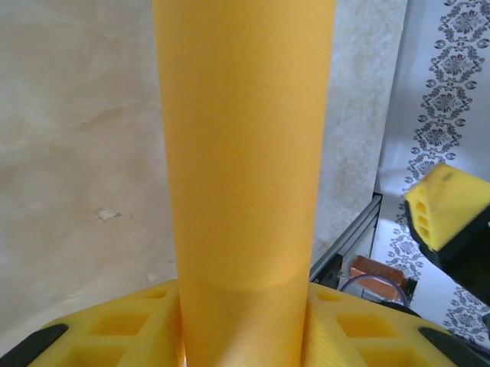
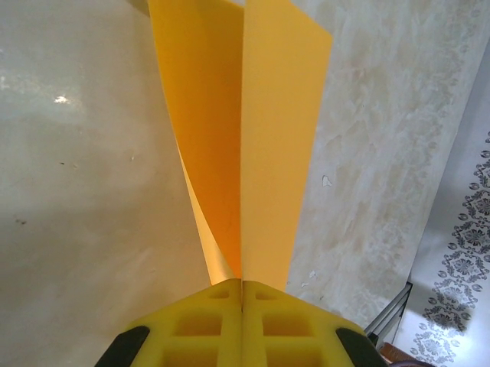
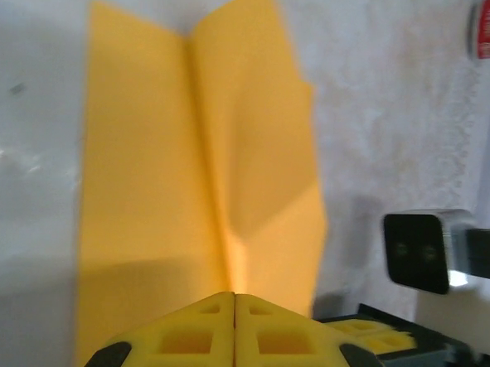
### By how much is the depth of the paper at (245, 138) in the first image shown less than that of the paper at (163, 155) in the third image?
0.049 meters.

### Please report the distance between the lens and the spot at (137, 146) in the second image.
About 0.094 meters.

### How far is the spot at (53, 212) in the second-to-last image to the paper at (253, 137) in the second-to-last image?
About 0.078 meters.

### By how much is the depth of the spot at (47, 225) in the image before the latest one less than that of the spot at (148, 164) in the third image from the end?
0.079 meters.

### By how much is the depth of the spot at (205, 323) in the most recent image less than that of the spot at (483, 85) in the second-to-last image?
0.458 meters.

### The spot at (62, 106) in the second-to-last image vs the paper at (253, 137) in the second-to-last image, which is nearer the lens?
The spot at (62, 106) in the second-to-last image.

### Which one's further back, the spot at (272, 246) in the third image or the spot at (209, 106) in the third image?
The spot at (272, 246) in the third image.

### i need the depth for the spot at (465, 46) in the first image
About 0.458 meters.

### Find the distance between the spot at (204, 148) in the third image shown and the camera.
About 0.106 meters.

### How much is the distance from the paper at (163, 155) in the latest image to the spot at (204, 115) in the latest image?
About 0.019 meters.

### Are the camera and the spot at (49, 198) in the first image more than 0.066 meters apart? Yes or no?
Yes.

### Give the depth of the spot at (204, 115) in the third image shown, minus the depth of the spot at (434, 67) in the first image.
-0.385 meters.

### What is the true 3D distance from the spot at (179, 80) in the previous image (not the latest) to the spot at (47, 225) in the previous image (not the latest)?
About 0.058 meters.

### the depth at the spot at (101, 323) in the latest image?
About 0.086 meters.

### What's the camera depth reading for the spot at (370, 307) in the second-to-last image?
About 0.396 meters.

